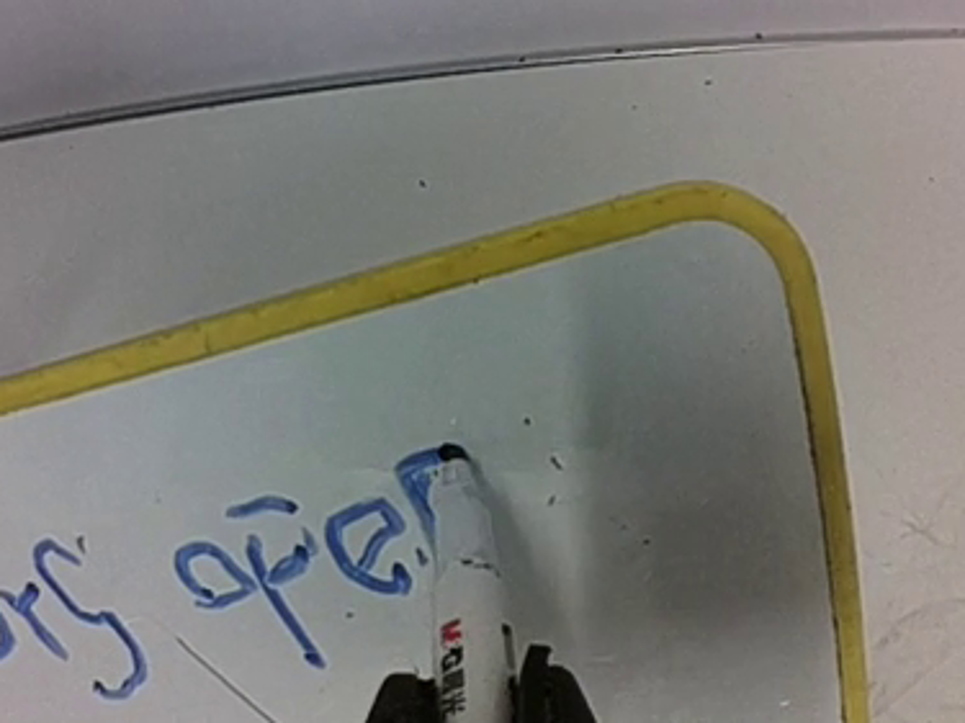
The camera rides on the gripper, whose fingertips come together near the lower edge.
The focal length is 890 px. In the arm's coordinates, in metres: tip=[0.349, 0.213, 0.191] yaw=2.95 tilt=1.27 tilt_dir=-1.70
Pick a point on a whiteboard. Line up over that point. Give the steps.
Whiteboard: at (83, 634)
Spot straight below the gripper: below the picture
Offset right in the picture: about -0.088 m
Offset up in the picture: about 0.029 m
Picture right, in the arm's axes = (cos(yaw), sin(yaw)) = (cos(2.95), sin(2.95)) = (-0.982, 0.190)
Picture up, in the arm's axes = (-sin(yaw), cos(yaw)) = (-0.190, -0.982)
Move = offset right * picture right + offset up * picture up = -0.088 * (-0.982, 0.190) + 0.029 * (-0.190, -0.982) = (0.081, -0.045) m
Target = tip + move = (0.349, 0.213) + (0.081, -0.045) = (0.430, 0.168) m
Length of the move = sqrt(0.081^2 + (-0.045)^2) = 0.093 m
Lined up to begin with (within 0.02 m)? 0.093 >= 0.02, so no
